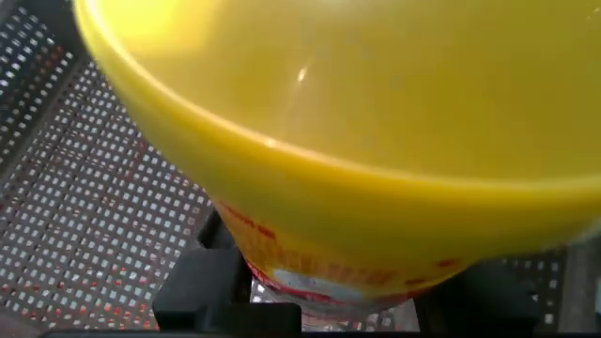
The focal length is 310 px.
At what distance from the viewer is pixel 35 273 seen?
0.984 ft

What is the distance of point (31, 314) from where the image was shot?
11.41 inches

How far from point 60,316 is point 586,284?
418mm

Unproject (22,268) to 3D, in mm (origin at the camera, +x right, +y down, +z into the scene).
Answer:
(-275, 95, 299)

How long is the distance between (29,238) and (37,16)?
0.22 metres

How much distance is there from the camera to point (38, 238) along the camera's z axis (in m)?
0.30

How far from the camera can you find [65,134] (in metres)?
0.33

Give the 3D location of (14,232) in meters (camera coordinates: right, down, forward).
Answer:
(-0.288, 0.062, 0.305)

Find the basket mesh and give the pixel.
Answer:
(84, 235)

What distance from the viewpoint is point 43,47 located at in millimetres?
308

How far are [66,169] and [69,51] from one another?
0.12 metres

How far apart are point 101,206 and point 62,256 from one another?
60 mm

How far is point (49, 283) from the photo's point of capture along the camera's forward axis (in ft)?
0.97

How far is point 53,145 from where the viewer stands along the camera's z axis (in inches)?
12.94

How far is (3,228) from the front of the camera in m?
0.30
